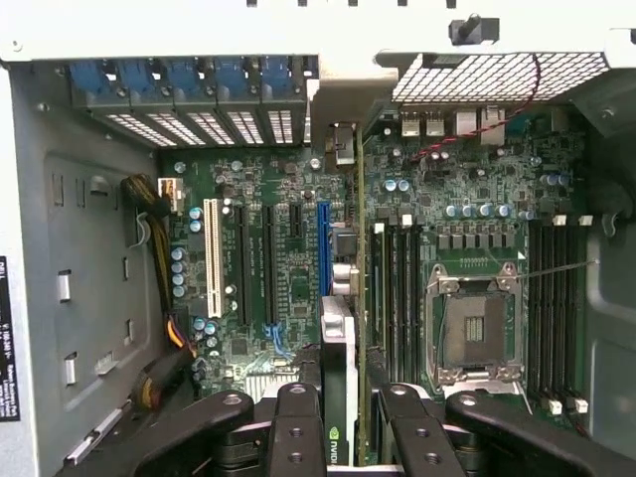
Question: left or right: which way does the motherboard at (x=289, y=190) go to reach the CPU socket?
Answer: right

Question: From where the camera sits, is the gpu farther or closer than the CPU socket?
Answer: closer

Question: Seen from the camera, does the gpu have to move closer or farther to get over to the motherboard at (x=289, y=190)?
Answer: farther

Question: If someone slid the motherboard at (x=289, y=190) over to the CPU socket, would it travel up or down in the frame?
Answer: down

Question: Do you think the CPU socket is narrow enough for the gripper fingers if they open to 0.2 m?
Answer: yes

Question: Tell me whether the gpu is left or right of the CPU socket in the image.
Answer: left

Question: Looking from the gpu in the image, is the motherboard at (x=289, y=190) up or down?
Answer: up

